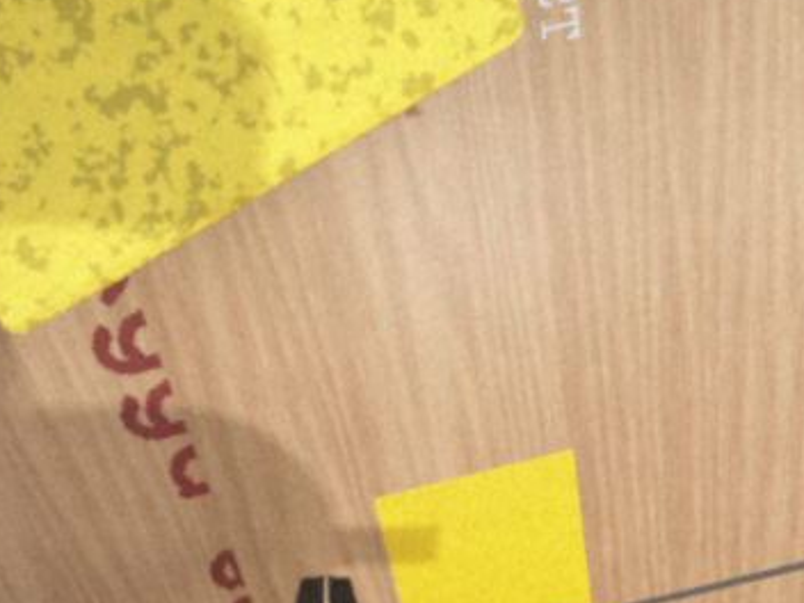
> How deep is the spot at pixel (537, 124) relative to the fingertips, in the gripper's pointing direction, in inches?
0.8 inches.
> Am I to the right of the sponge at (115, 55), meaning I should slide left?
Yes.
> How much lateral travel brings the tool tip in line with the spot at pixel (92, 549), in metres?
Left: 0.067 metres.
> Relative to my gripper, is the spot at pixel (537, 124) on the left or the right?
Right.
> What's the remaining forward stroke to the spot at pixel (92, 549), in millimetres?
18 millimetres.
